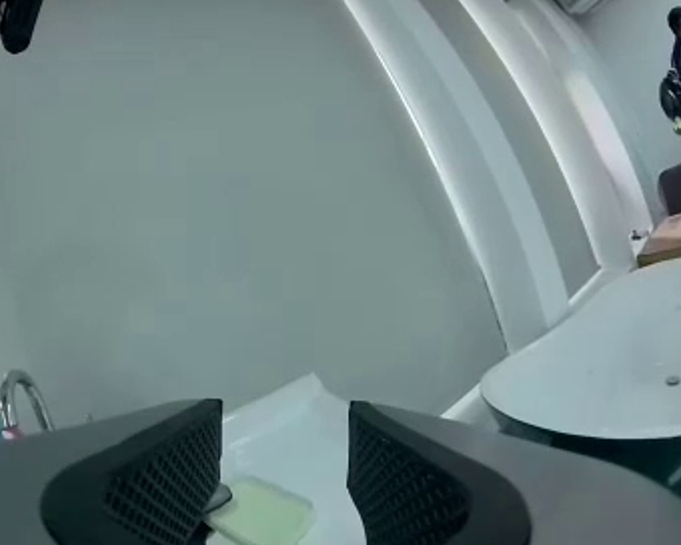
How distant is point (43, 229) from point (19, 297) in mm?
188

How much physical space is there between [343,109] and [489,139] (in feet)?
1.84

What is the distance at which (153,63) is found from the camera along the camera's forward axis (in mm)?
737

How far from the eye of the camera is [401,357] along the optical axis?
936 mm

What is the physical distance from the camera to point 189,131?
761 mm

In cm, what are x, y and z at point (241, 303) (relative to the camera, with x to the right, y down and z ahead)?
(-25.4, 8.2, 75.1)

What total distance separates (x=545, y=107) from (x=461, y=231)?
4.194 ft

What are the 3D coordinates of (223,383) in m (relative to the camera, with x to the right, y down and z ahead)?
(-0.286, 0.283, 0.695)

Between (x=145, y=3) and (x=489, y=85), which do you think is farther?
(x=489, y=85)

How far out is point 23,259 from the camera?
51.0cm

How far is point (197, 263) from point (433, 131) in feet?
3.35

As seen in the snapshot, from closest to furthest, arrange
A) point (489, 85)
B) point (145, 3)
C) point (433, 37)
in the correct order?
point (145, 3), point (433, 37), point (489, 85)

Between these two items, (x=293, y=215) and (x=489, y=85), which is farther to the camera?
(x=489, y=85)

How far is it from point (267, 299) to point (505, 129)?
1.52 meters

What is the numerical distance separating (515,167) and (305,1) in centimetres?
114.3

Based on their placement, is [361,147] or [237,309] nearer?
[237,309]

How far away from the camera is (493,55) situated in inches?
63.99

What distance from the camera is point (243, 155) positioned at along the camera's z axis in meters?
0.82

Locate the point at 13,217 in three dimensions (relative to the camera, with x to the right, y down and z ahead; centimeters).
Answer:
(-84.6, -14.1, 50.5)

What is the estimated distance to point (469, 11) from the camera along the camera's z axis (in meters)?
1.68

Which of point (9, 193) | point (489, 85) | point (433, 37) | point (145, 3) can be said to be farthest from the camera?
point (489, 85)

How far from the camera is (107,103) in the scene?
65.8 centimetres

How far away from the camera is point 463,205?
1.16 meters
